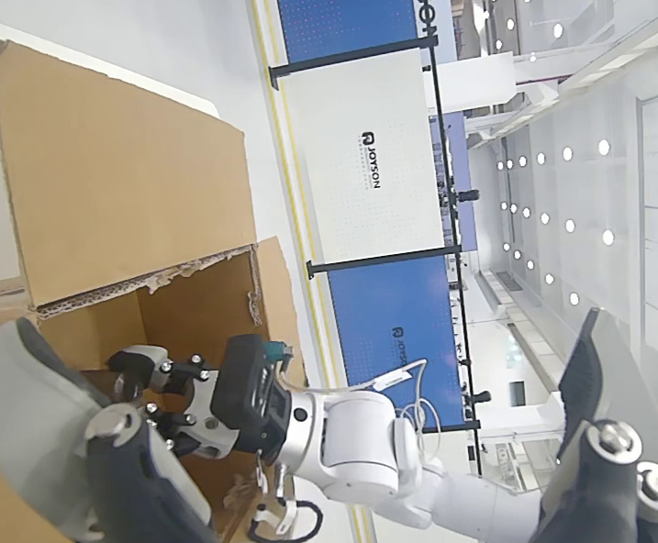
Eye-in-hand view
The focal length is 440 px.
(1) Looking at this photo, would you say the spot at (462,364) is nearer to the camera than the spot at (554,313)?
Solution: yes
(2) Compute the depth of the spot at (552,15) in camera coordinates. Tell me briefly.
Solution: The spot at (552,15) sits about 19 feet away.
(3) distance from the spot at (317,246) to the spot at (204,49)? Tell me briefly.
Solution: It's about 5 feet.
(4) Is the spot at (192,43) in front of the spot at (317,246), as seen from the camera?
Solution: yes
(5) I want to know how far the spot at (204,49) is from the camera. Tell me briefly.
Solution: About 7 feet from the camera.
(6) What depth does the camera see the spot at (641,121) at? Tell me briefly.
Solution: Close to 16 feet.
